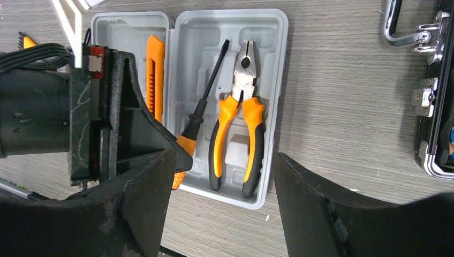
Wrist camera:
Input: Operator check: the screwdriver seen at (186, 140) left or right of TCP?
Output: left
Input: Compute the distance along the gripper's forward axis from the finger tips to the screwdriver seen at (186, 140). Measure in cm. Digits only.
Output: 6.0
Input: How far forward of the tool tip is the pliers seen at (244, 72), along the tool axis (cm)? Digits only.
Output: 10.8
Input: In the left-right direction, how far is the pliers seen at (244, 72) from the fingers (cm)?
Output: right by 1.9
